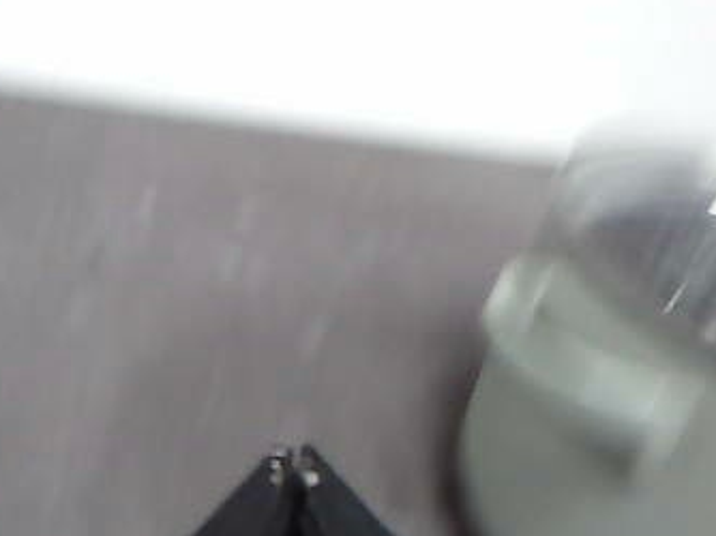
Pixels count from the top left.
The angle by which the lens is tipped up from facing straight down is 65 degrees.
